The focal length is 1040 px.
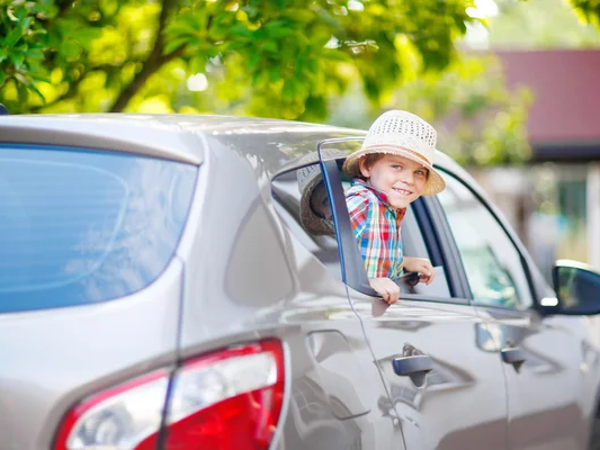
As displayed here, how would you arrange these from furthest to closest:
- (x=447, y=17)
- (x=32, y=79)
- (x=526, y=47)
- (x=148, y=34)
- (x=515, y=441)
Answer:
(x=526, y=47) → (x=148, y=34) → (x=447, y=17) → (x=32, y=79) → (x=515, y=441)

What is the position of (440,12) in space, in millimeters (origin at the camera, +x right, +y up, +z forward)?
(808, 1218, 5981)

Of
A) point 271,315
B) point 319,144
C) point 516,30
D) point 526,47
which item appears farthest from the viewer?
point 516,30

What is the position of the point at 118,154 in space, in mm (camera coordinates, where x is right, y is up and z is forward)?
(-402, 156, 2306)

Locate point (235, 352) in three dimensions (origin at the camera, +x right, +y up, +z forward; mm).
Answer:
(-128, -254, 2070)

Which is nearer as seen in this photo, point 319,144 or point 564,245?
point 319,144

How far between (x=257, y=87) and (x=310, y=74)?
0.99 ft

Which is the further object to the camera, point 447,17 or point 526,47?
point 526,47

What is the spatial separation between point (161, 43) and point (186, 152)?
4.19m

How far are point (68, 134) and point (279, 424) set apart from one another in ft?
2.67

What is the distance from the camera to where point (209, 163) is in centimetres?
229

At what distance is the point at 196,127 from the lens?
8.02ft

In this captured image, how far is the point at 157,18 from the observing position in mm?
7065

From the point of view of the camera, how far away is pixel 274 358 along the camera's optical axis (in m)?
2.13

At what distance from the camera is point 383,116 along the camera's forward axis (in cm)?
330

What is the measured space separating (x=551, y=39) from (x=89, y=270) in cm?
3647

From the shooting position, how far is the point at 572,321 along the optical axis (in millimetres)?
4339

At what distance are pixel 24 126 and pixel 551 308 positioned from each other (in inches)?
94.4

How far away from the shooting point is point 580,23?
644cm

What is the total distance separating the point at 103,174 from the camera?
7.51ft

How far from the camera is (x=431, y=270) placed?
3.28 m

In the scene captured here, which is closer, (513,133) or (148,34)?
(148,34)

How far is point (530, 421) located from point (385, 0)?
3.05 meters
